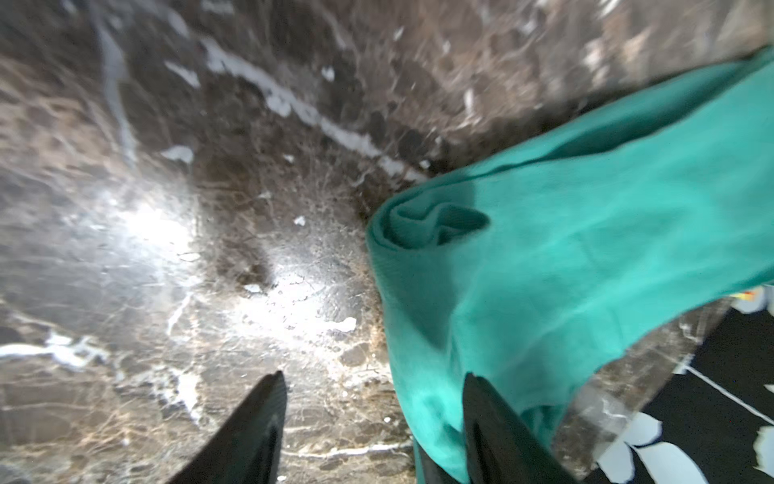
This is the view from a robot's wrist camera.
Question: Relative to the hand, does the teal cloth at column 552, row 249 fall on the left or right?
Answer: right

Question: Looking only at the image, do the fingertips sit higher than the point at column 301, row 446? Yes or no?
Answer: yes

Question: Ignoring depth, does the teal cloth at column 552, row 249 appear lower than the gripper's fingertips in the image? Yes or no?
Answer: no

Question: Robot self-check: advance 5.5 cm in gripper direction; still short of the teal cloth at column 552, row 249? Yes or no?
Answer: yes

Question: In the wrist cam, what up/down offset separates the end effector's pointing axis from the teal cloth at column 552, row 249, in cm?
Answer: up by 0.7

